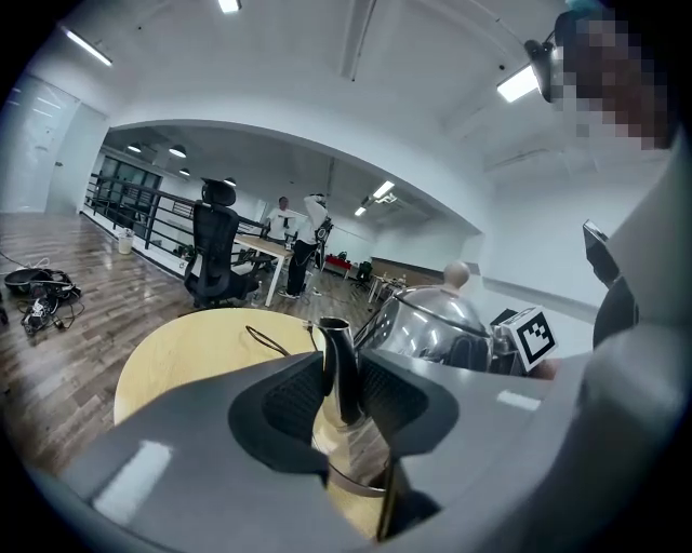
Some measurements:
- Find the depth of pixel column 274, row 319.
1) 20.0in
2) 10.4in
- 1)
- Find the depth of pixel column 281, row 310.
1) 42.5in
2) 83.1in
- 2)
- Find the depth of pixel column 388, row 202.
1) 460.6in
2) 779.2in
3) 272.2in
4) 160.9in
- 4)
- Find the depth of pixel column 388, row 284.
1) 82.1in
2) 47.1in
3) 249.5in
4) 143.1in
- 4)
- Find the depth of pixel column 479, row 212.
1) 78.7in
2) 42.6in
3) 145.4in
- 1)
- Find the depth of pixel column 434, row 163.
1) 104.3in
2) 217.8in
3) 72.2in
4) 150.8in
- 3)
